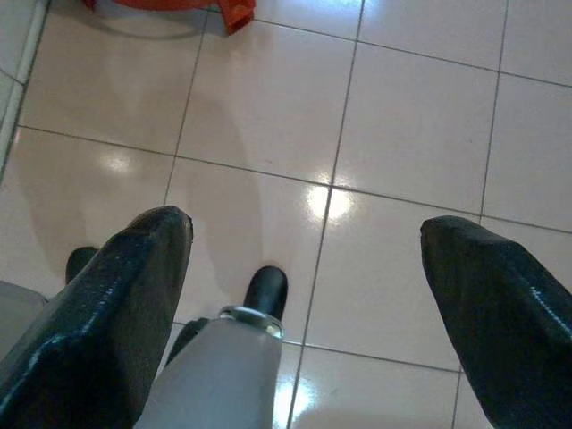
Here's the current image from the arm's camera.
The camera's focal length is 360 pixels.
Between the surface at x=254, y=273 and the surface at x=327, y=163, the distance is 244 millimeters.
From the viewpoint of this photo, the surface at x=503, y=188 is 699 millimeters away.
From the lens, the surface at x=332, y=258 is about 664 millimeters away.
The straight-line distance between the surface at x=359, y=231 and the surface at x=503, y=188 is 296 millimeters.
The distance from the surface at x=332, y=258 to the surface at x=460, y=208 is 263 millimeters.
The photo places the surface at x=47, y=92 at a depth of 668 millimeters.
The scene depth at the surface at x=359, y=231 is 672 millimeters.
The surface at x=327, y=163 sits 683 millimeters from the camera.
